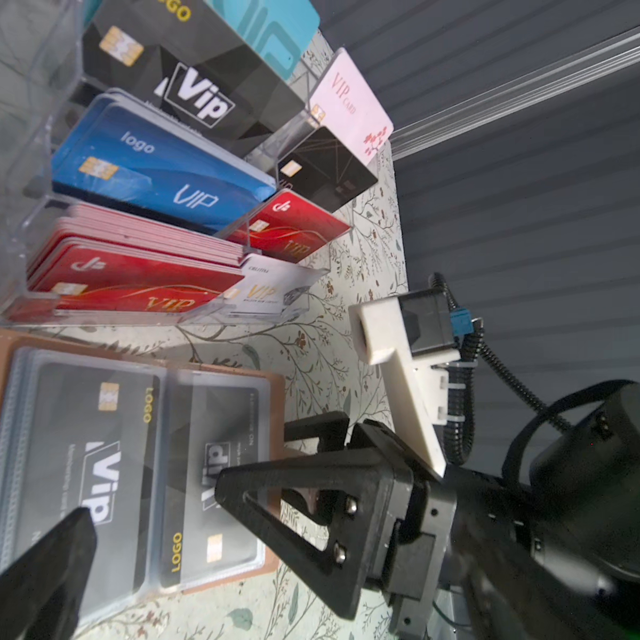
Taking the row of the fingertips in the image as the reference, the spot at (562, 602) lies below it.
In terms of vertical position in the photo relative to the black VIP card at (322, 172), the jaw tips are further down.
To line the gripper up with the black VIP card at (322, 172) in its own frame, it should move 3.3 cm to the right and 6.6 cm up.
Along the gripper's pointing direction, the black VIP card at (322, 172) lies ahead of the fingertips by 16.7 cm.
